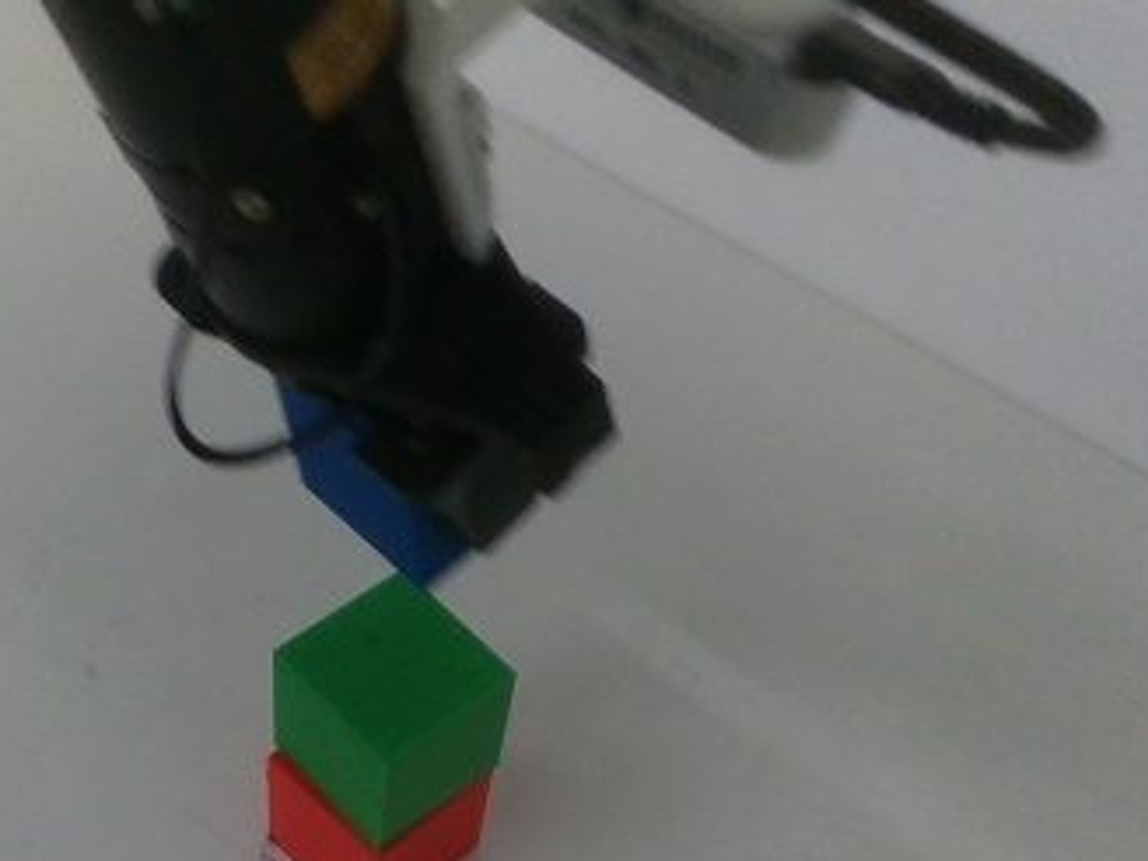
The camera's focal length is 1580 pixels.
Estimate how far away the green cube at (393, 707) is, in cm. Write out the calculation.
True size ~ 6.6 cm
Opposite edges: (322, 624), (464, 788)
Size in the image = sqrt((464 - 322)**2 + (788 - 624)**2) = 217 px
Distance from the camera = focal length * true size / size in the image = 1580 * 6.6 / 217 = 48.1 cm
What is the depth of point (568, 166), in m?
0.74
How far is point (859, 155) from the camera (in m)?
0.64
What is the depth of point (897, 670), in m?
0.58
